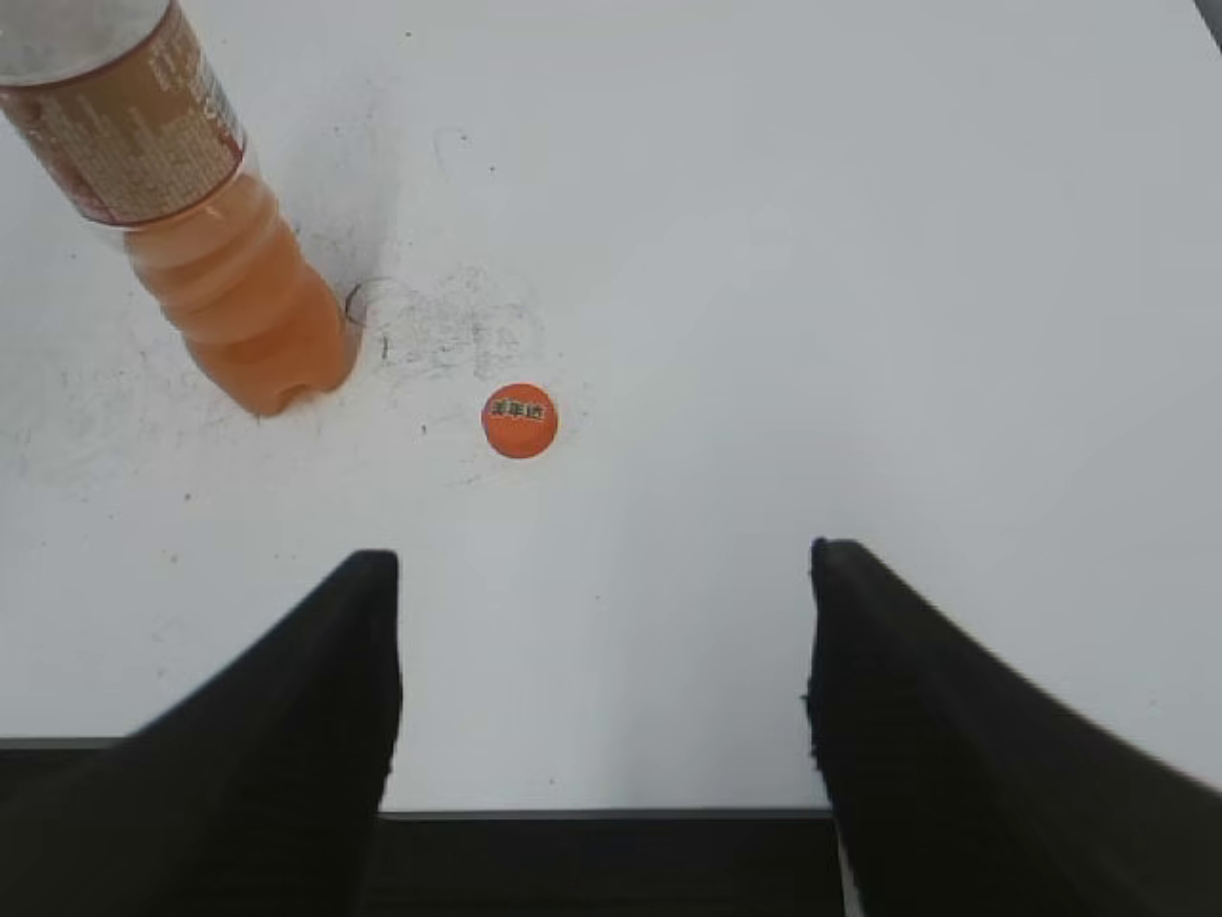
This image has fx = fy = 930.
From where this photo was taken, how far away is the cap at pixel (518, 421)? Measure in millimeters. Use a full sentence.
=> In this image, the depth of the cap at pixel (518, 421) is roughly 365 mm.
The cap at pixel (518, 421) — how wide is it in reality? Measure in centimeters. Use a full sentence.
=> Width-wise, the cap at pixel (518, 421) comes in at 3.0 cm.
